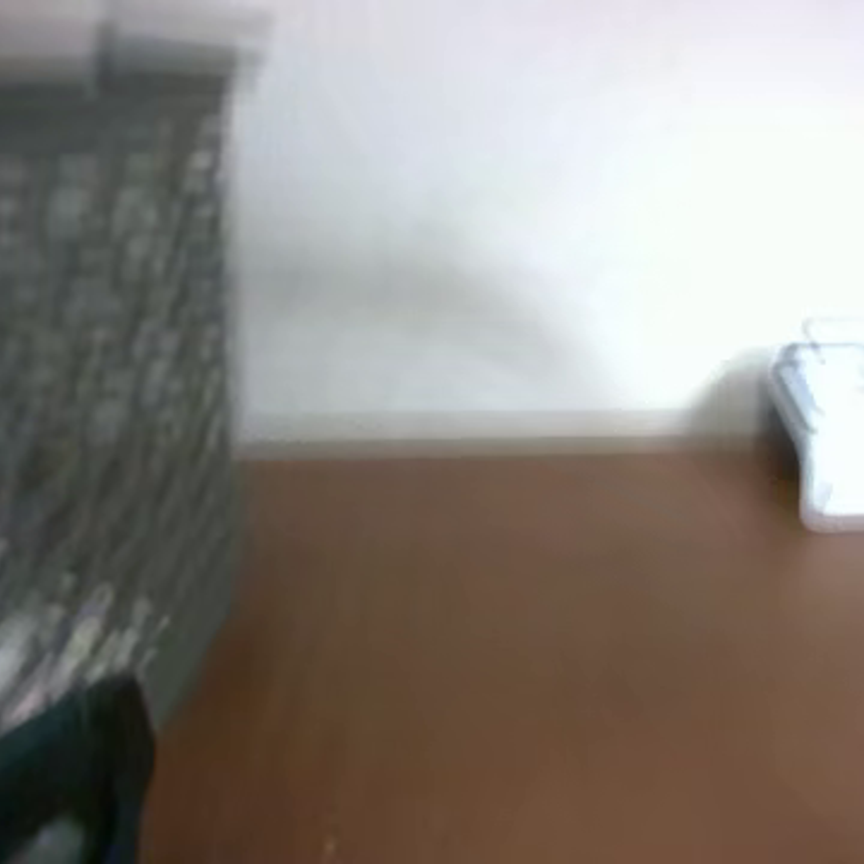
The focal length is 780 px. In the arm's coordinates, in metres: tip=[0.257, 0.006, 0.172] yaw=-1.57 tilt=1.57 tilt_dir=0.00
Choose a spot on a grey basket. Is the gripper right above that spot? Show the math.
Grey basket: pixel (1, 459)
Spot straight below the gripper: below the picture
Gap right in the picture ≈ -0.145 m
Gap up in the picture ≈ 0.112 m
Picture right, in the arm's axes = (cos(yaw), sin(yaw)) = (cos(-1.57), sin(-1.57)) = (0.001, -1.000)
Picture up, in the arm's axes = (-sin(yaw), cos(yaw)) = (1.000, 0.001)
Move = gap right * picture right + gap up * picture up = -0.145 * (0.001, -1.000) + 0.112 * (1.000, 0.001) = (0.112, 0.145) m
New position = tip + move = (0.257, 0.006) + (0.112, 0.145) = (0.369, 0.151) m
Length of the move = sqrt(0.112^2 + 0.145^2) = 0.183 m
Lined up (within 0.02 m)? 0.183 >= 0.02, so no
